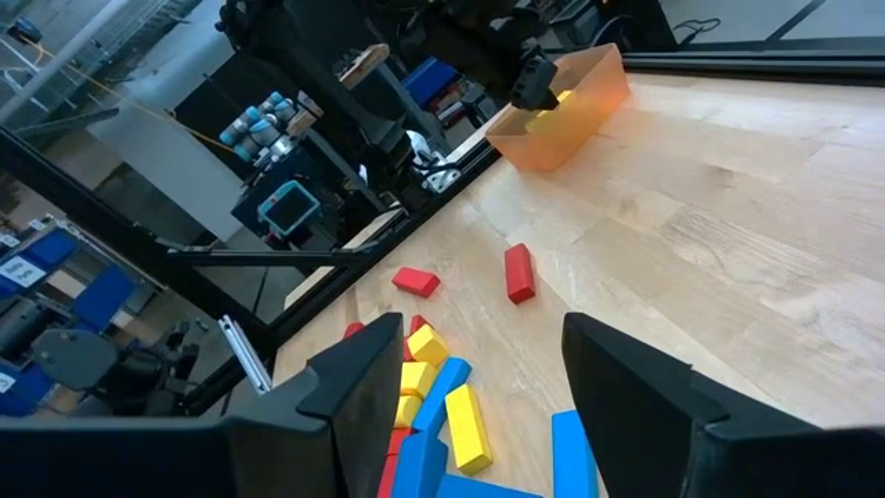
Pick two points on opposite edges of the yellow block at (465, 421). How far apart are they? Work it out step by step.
Physical size: about 7.4 cm
Edges: (459, 388), (476, 472)
Size in the image = sqrt((476 - 459)^2 + (472 - 388)^2) = 86 px
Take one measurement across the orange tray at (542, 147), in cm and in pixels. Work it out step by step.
Physical size: about 20.0 cm
Edges: (509, 159), (620, 57)
Size in the image = sqrt((620 - 509)^2 + (159 - 57)^2) = 151 px
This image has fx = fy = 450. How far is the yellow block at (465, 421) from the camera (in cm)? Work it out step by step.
Depth = focal length * physical size / size in the image = 450 * 7.4 / 86 = 38.7 cm
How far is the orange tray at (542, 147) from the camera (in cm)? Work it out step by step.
Depth = focal length * physical size / size in the image = 450 * 20.0 / 151 = 59.6 cm
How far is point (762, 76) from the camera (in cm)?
45.8
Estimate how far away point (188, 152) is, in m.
4.68
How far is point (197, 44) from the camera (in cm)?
440.7
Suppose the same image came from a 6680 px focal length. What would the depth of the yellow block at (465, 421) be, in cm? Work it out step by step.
Depth = focal length * physical size / size in the image = 6680 * 7.4 / 86 = 574.8 cm
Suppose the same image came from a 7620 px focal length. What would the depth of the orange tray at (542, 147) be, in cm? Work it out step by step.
Depth = focal length * physical size / size in the image = 7620 * 20.0 / 151 = 1009.3 cm
